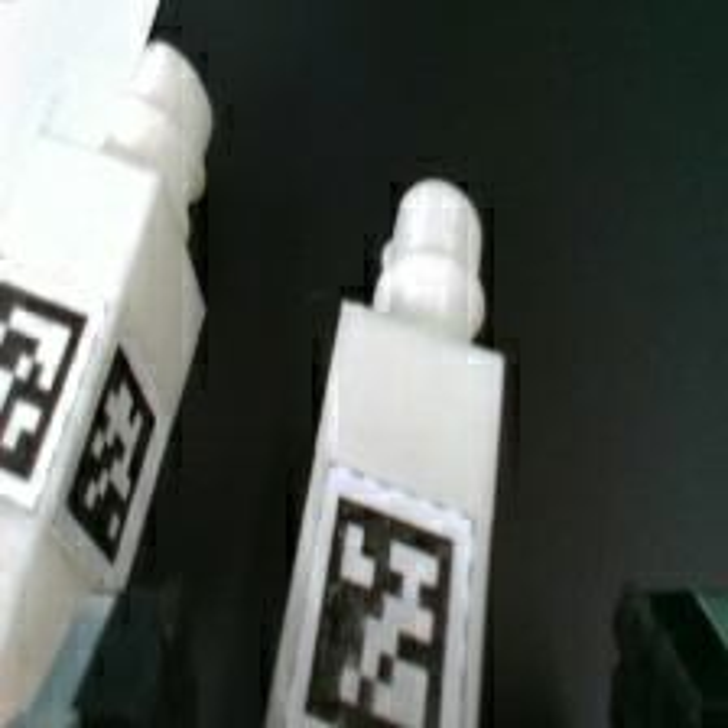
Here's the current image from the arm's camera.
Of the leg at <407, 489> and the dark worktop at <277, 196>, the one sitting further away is the dark worktop.
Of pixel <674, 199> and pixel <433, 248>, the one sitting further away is pixel <674, 199>.
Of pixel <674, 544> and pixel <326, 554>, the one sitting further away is pixel <674, 544>.
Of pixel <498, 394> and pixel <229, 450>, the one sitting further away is pixel <229, 450>.
